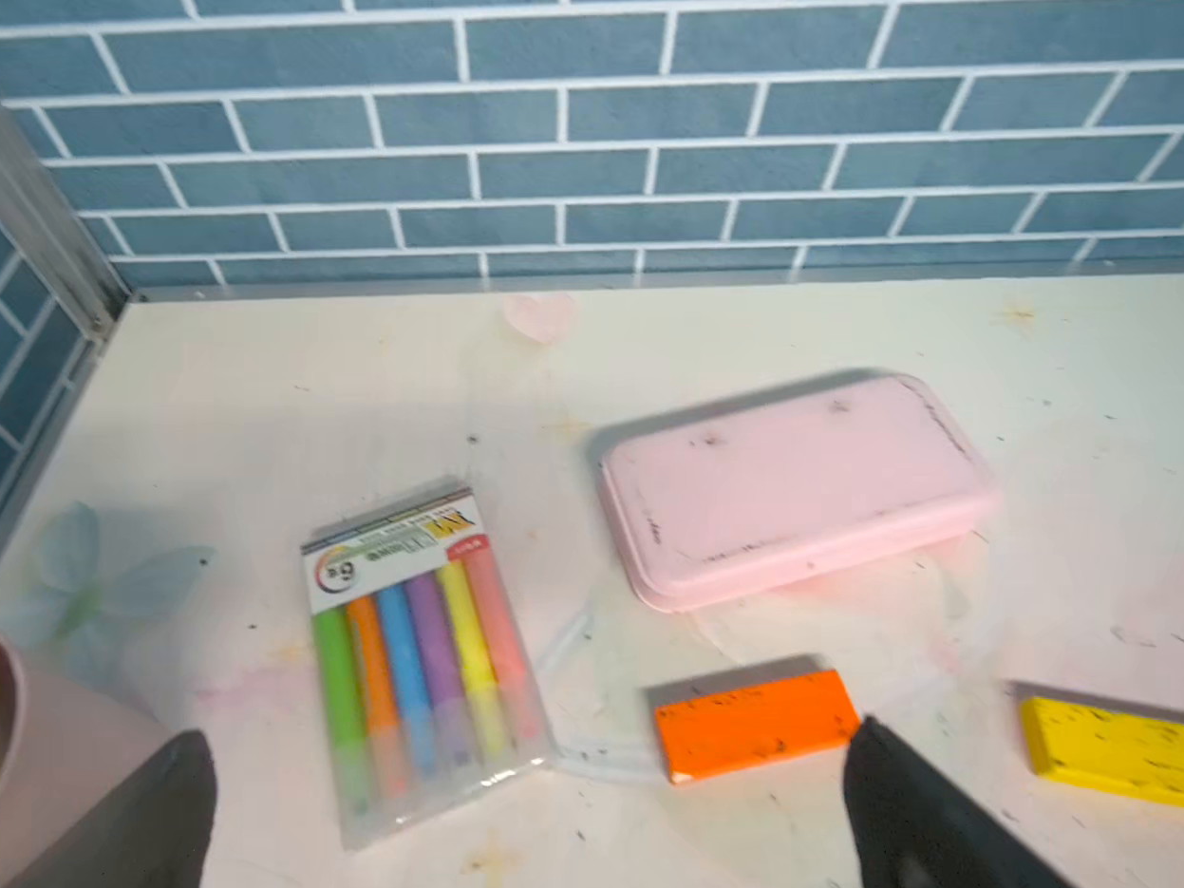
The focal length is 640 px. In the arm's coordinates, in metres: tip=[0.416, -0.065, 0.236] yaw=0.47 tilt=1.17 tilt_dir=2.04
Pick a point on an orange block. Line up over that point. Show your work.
Orange block: at (728, 731)
Spot straight below the gripper: (532, 869)
Error right in the image ≈ 0.088 m
Error up in the image ≈ 0.045 m
Image right, in the arm's axes = (cos(yaw), sin(yaw)) = (cos(0.47), sin(0.47)) = (0.892, 0.453)
Image up, in the arm's axes = (-sin(yaw), cos(yaw)) = (-0.453, 0.892)
Move = error right * image right + error up * image up = 0.088 * (0.892, 0.453) + 0.045 * (-0.453, 0.892) = (0.058, 0.080) m
Goal = tip + move = (0.416, -0.065) + (0.058, 0.080) = (0.474, 0.015) m
Length of the move = sqrt(0.058^2 + 0.080^2) = 0.099 m
Lined up to begin with (within 0.02 m)? 0.099 >= 0.02, so no
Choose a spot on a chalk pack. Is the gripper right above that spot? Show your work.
Chalk pack: at (437, 720)
Spot straight below the gripper: (532, 869)
Error right in the image ≈ -0.044 m
Error up in the image ≈ 0.052 m
Image right, in the arm's axes = (cos(yaw), sin(yaw)) = (cos(0.47), sin(0.47)) = (0.892, 0.453)
Image up, in the arm's axes = (-sin(yaw), cos(yaw)) = (-0.453, 0.892)
Move = error right * image right + error up * image up = -0.044 * (0.892, 0.453) + 0.052 * (-0.453, 0.892) = (-0.063, 0.026) m
Goal = tip + move = (0.416, -0.065) + (-0.063, 0.026) = (0.353, -0.039) m
Length of the move = sqrt((-0.063)^2 + 0.026^2) = 0.068 m
Lined up (within 0.02 m)? 0.068 >= 0.02, so no
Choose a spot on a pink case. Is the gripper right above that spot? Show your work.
Pink case: at (772, 494)
Spot straight below the gripper: (532, 869)
Error right in the image ≈ 0.127 m
Error up in the image ≈ 0.146 m
Image right, in the arm's axes = (cos(yaw), sin(yaw)) = (cos(0.47), sin(0.47)) = (0.892, 0.453)
Image up, in the arm's axes = (-sin(yaw), cos(yaw)) = (-0.453, 0.892)
Move = error right * image right + error up * image up = 0.127 * (0.892, 0.453) + 0.146 * (-0.453, 0.892) = (0.047, 0.188) m
Goal = tip + move = (0.416, -0.065) + (0.047, 0.188) = (0.463, 0.123) m
Length of the move = sqrt(0.047^2 + 0.188^2) = 0.194 m
Lined up (within 0.02 m)? 0.194 >= 0.02, so no
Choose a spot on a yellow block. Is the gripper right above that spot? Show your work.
Yellow block: at (1171, 764)
Spot straight below the gripper: (532, 869)
Error right in the image ≈ 0.274 m
Error up in the image ≈ 0.031 m
Image right, in the arm's axes = (cos(yaw), sin(yaw)) = (cos(0.47), sin(0.47)) = (0.892, 0.453)
Image up, in the arm's axes = (-sin(yaw), cos(yaw)) = (-0.453, 0.892)
Move = error right * image right + error up * image up = 0.274 * (0.892, 0.453) + 0.031 * (-0.453, 0.892) = (0.230, 0.152) m
Goal = tip + move = (0.416, -0.065) + (0.230, 0.152) = (0.646, 0.087) m
Length of the move = sqrt(0.230^2 + 0.152^2) = 0.276 m
Lined up (within 0.02 m)? 0.276 >= 0.02, so no
